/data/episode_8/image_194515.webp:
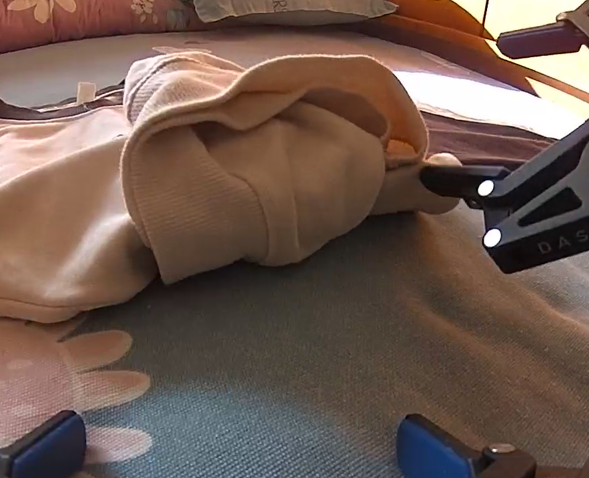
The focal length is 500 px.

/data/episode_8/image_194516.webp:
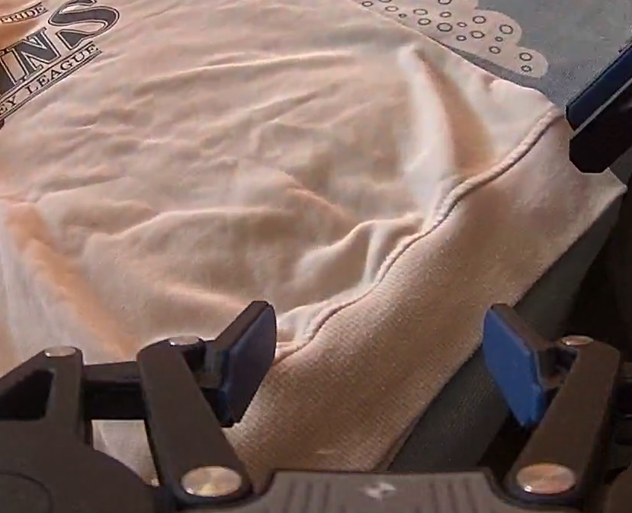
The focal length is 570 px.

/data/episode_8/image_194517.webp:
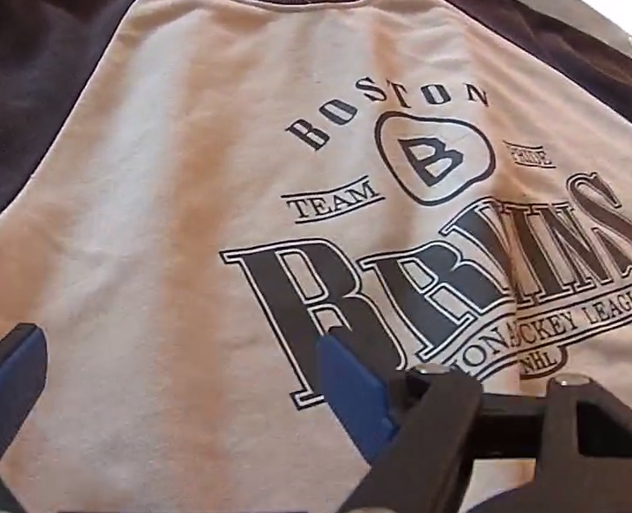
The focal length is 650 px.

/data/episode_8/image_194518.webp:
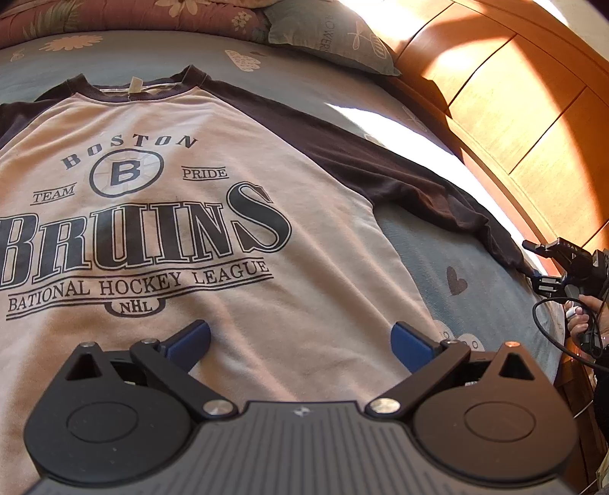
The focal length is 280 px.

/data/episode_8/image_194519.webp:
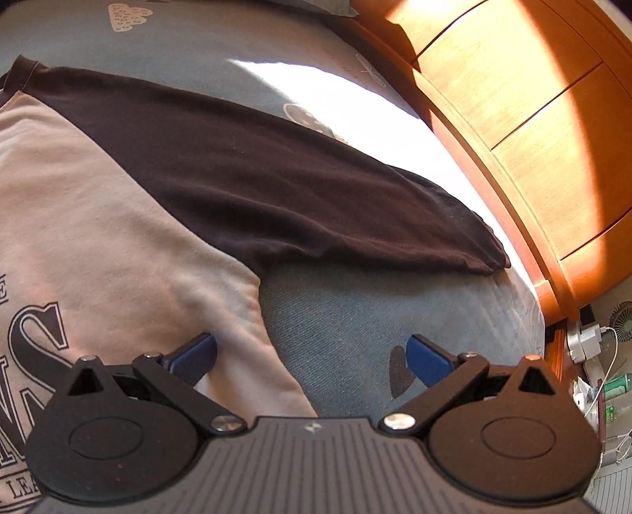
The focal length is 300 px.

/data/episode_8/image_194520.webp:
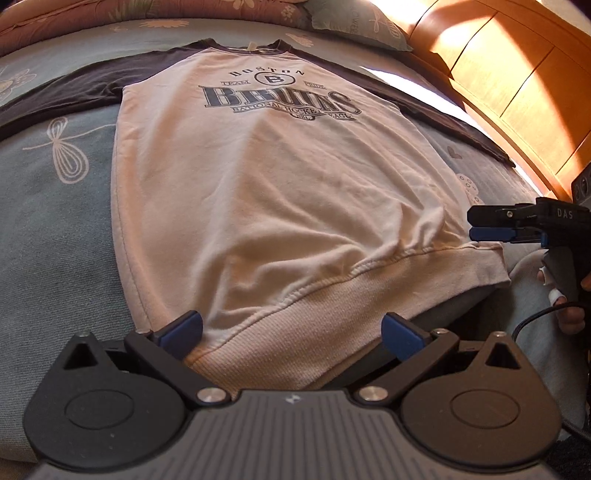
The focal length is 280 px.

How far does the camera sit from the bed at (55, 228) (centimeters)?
14.4 cm
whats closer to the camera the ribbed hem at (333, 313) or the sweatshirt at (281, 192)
The ribbed hem
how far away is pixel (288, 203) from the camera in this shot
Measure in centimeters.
21.2 cm
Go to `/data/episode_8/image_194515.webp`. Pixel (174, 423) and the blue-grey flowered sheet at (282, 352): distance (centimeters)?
5.1 cm
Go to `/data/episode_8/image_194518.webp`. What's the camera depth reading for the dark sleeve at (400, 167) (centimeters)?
39.4 cm
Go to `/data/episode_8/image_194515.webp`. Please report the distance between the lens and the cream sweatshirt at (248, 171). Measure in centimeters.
19.1 cm
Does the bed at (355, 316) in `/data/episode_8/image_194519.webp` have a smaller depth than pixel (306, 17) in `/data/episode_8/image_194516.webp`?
Yep
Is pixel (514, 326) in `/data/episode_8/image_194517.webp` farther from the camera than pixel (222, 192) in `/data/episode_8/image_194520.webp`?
Yep
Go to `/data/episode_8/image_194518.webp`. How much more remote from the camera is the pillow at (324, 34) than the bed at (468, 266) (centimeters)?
26.4 cm
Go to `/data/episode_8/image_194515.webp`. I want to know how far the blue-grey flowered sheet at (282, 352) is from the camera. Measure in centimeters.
17.9 cm
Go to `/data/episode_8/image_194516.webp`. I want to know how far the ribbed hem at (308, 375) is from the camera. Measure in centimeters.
19.1 cm
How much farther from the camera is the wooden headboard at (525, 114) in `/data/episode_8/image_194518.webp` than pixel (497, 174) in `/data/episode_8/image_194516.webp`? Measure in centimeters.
23.4 cm
